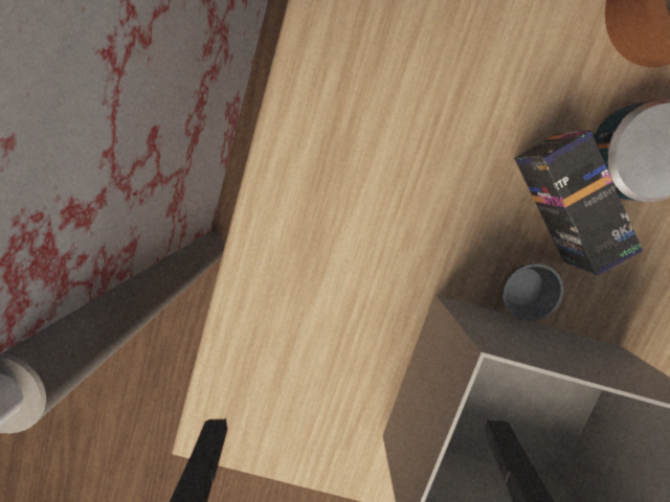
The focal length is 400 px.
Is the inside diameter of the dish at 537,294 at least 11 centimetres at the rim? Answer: Nope
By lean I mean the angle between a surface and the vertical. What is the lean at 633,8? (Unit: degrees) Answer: 0°
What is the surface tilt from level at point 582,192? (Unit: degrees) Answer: 0°
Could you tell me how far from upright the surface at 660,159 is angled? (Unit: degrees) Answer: 90°
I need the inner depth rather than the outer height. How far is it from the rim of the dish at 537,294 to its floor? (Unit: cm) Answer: 2 centimetres
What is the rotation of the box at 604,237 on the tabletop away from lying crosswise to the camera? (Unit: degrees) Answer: 59°
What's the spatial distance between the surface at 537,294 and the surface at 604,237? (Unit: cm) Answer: 8 centimetres
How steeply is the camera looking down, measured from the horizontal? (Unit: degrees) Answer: 77°
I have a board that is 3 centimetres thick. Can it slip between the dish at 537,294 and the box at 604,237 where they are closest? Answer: Nope
